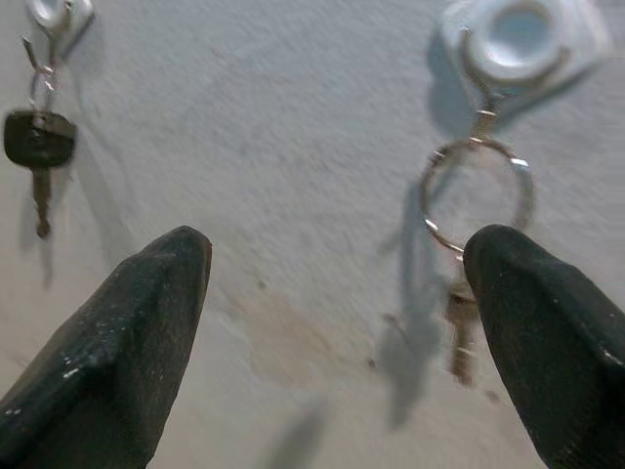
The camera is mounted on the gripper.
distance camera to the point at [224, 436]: 9.3 in
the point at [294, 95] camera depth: 6.3 in
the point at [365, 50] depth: 5.6 in
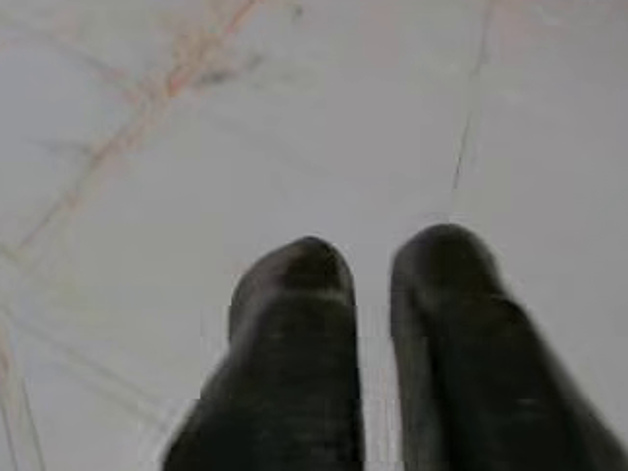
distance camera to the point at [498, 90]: 13.8 in
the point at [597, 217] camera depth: 11.6 in
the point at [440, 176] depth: 11.3 in
